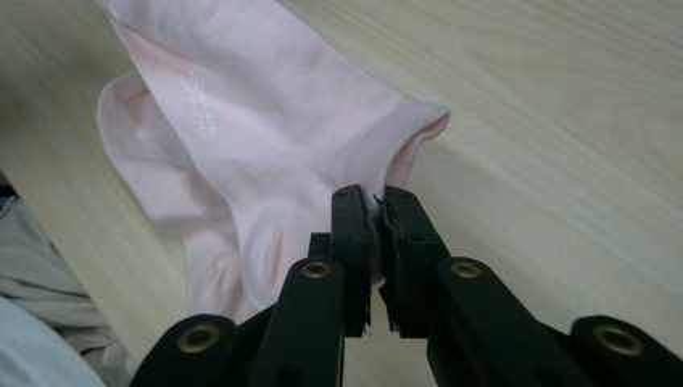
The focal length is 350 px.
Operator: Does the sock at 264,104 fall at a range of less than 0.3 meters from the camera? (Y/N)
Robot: Y
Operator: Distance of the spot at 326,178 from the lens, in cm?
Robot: About 10.8 centimeters from the camera.
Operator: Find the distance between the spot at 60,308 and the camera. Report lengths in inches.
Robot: It's 10.2 inches away.
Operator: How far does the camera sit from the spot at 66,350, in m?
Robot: Roughly 0.252 meters from the viewpoint.
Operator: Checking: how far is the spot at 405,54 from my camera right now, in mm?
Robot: I'd estimate 207 millimeters.
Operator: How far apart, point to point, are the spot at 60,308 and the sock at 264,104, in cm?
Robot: approx 25.2 centimeters
